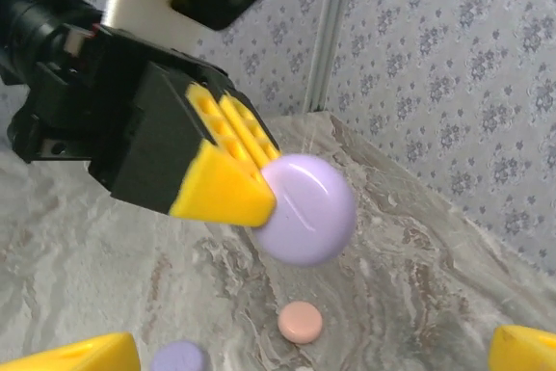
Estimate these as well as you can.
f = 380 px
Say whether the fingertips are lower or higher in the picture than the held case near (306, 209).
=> Lower.
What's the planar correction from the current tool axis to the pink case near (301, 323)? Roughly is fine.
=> Left: 1 cm, then down: 22 cm.
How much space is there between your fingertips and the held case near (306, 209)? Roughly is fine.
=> About 7 cm.
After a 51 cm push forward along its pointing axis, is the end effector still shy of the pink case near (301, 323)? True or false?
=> False.
